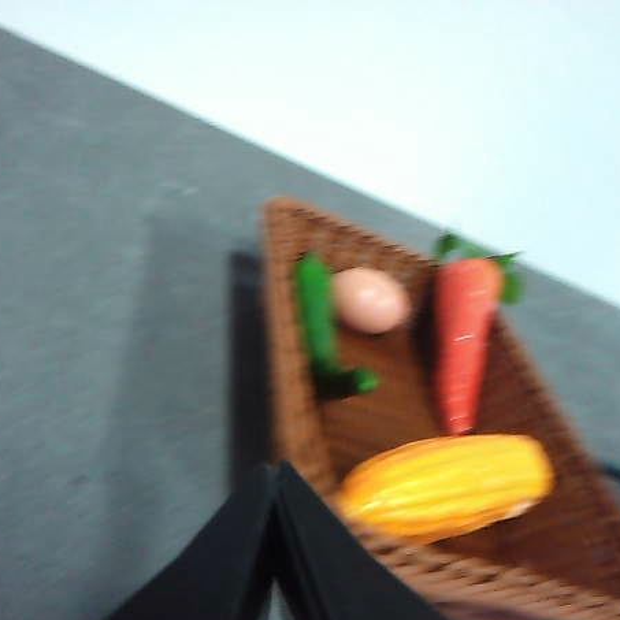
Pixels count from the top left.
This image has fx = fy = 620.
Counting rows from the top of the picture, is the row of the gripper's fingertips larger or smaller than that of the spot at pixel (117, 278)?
larger
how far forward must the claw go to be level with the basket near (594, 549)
14.7 cm
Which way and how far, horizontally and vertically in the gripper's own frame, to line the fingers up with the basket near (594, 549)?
15.8 cm right; 14.0 cm down
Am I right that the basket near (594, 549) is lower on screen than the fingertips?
yes
